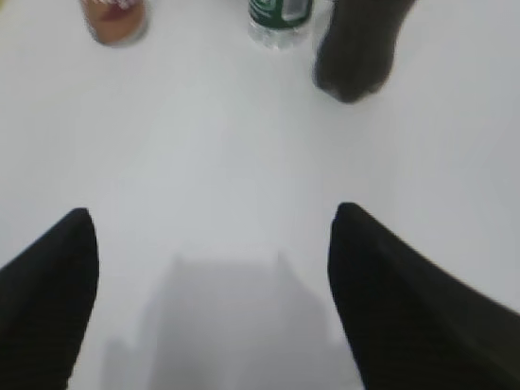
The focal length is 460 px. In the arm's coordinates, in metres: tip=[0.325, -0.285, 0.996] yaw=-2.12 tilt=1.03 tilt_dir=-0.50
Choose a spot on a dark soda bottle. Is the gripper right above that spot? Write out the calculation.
Dark soda bottle: pixel (375, 15)
Where the gripper would land: (234, 359)
Gap right in the image ~ 0.097 m
Gap up in the image ~ 0.184 m
Image right, in the arm's axes = (cos(yaw), sin(yaw)) = (cos(-2.12), sin(-2.12)) = (-0.522, -0.853)
Image up, in the arm's axes = (-sin(yaw), cos(yaw)) = (0.853, -0.522)
Move = gap right * image right + gap up * image up = 0.097 * (-0.522, -0.853) + 0.184 * (0.853, -0.522) = (0.106, -0.179) m
Target = tip + move = (0.325, -0.285) + (0.106, -0.179) = (0.431, -0.464) m
Distance to move = sqrt(0.106**2 + (-0.179)**2) = 0.208 m
Lined up (within 0.02 m)? 0.208 >= 0.02, so no
